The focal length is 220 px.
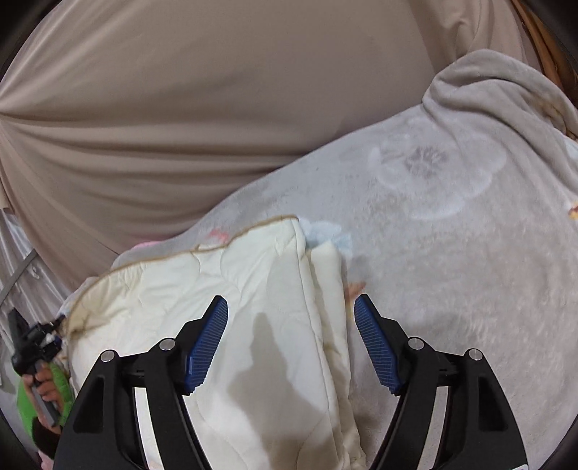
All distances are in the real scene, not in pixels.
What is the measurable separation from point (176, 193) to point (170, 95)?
22.0 centimetres

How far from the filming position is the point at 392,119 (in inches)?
13.01

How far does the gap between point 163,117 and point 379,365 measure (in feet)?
1.462

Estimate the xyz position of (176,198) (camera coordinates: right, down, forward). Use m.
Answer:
(-0.257, -0.098, 0.454)

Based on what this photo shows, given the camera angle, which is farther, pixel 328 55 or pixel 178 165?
pixel 178 165

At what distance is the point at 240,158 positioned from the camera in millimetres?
406

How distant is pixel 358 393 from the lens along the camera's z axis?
0.457ft

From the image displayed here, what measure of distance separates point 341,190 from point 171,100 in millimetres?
324

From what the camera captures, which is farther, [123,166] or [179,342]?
[123,166]

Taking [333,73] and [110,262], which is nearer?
[333,73]

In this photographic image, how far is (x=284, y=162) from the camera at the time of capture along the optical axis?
423 millimetres

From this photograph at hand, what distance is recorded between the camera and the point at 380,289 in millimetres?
191

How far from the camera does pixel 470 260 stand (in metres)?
0.154

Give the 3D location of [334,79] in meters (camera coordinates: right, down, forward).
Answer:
(0.074, -0.273, 0.298)

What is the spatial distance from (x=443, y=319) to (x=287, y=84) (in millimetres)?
380

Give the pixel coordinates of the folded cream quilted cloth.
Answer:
(231, 289)

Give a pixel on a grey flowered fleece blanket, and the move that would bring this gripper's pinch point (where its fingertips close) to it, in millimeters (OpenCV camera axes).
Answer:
(452,253), offset (149, -26, 39)

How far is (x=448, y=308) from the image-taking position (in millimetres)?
144

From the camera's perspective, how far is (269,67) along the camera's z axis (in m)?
0.275
